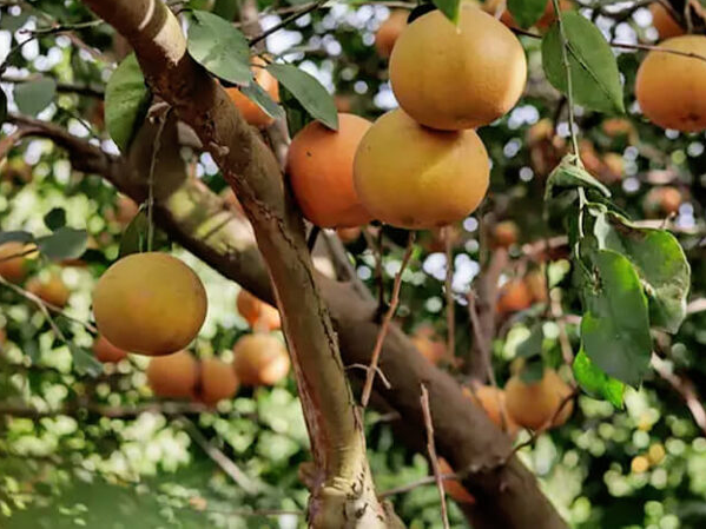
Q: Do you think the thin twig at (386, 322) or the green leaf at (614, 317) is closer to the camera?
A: The green leaf.
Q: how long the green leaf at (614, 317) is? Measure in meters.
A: 0.082 meters.
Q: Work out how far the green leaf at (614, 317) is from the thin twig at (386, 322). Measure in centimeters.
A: 35.3 centimeters.
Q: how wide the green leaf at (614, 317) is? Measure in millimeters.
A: 40 millimeters.
